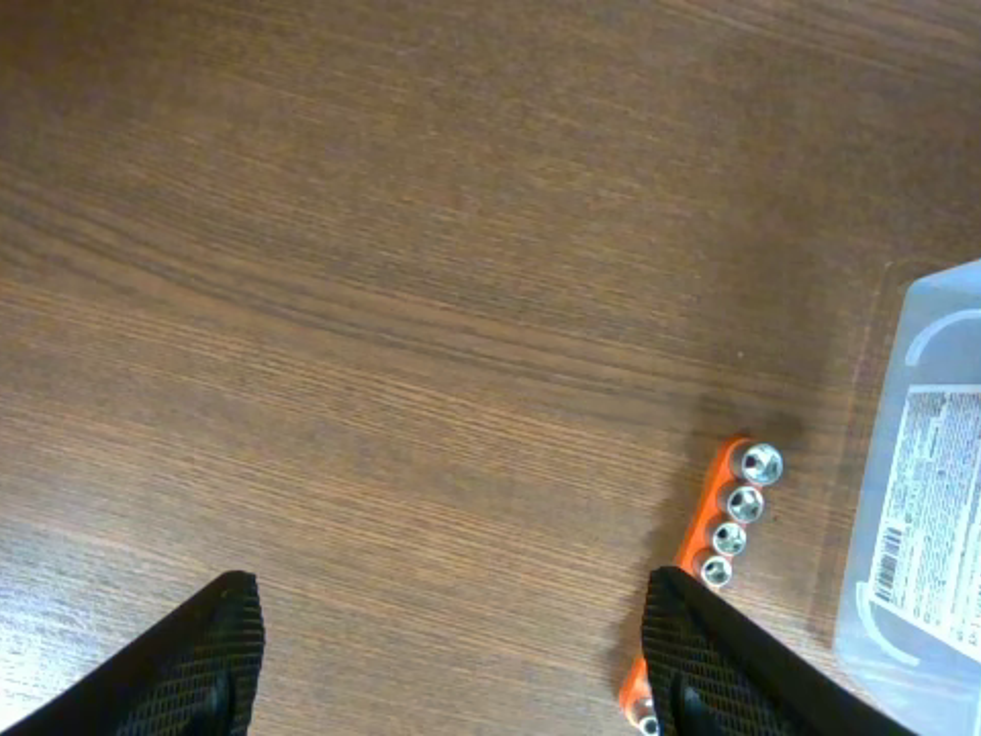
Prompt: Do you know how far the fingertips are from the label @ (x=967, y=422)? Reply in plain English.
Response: Around 23.5 centimetres, I'd say.

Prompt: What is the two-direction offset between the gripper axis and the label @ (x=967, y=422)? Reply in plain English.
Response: Move 18.6 centimetres right and 5.0 centimetres down.

